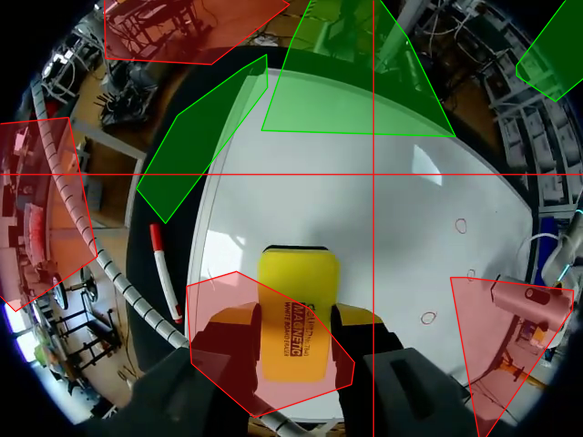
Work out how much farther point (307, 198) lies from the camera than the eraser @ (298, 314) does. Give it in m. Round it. 0.12
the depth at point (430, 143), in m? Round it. 0.23
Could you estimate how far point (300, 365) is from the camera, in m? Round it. 0.10
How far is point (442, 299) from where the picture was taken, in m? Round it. 0.23
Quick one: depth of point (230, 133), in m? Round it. 0.22
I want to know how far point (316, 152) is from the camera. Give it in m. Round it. 0.22
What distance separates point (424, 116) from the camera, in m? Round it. 0.23
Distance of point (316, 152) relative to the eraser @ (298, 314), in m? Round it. 0.19
